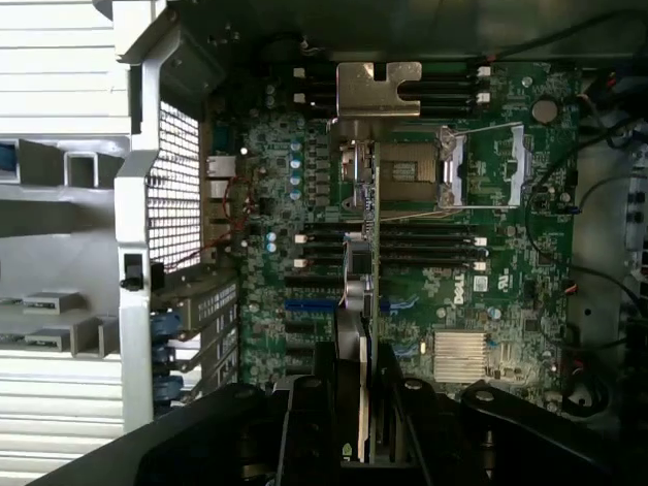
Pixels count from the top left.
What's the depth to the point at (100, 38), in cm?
37.6 cm
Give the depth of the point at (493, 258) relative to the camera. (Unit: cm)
34.3 cm
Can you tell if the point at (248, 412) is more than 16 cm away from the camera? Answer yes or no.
no
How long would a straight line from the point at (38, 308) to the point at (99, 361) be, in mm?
75 mm
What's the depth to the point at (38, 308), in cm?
36.7 cm
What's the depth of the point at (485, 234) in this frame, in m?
0.342 m
